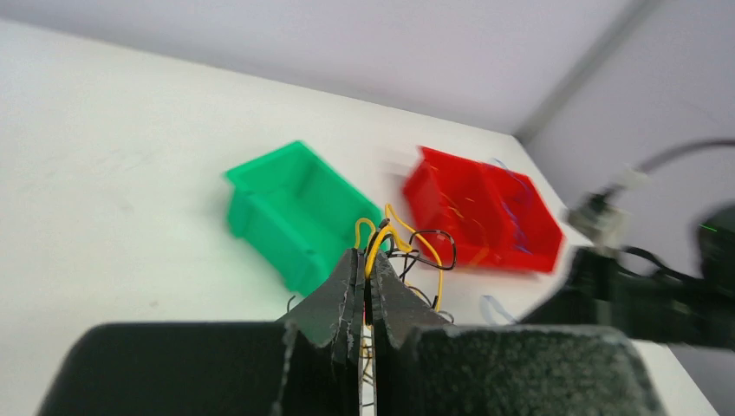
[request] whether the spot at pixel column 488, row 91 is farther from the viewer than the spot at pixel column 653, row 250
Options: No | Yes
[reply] Yes
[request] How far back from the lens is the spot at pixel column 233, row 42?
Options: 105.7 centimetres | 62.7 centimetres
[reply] 62.7 centimetres
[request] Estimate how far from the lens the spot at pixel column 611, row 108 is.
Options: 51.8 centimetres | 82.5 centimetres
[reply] 82.5 centimetres
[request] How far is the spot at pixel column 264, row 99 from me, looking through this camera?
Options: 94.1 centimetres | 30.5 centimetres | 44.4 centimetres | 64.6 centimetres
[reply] 64.6 centimetres
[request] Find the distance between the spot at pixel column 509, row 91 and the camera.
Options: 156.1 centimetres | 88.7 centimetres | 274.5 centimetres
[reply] 88.7 centimetres
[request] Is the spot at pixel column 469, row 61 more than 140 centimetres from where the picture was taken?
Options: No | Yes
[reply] No
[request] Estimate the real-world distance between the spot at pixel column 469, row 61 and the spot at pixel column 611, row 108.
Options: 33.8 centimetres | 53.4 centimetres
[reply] 33.8 centimetres
